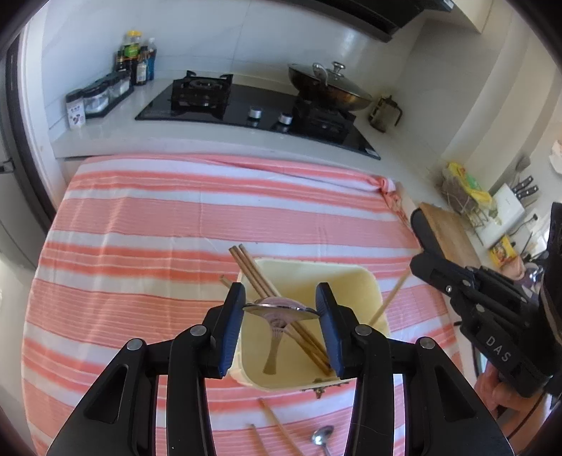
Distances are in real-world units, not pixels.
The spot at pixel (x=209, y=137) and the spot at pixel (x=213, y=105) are 0.20 meters apart.
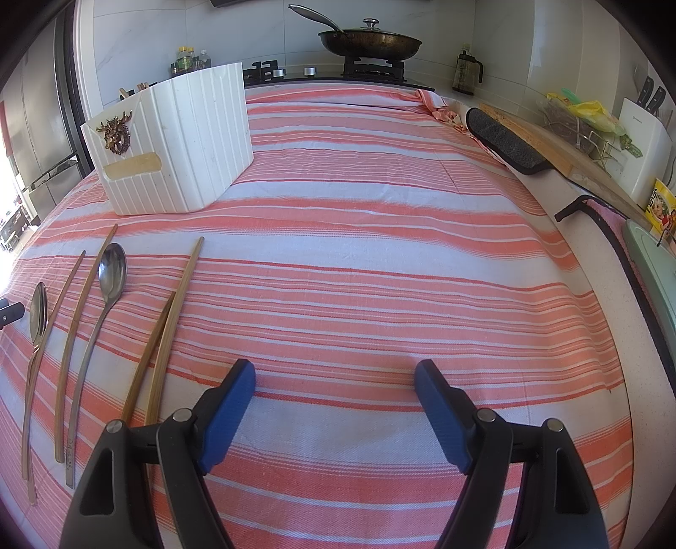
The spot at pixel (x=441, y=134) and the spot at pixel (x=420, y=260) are 0.33 meters apart.
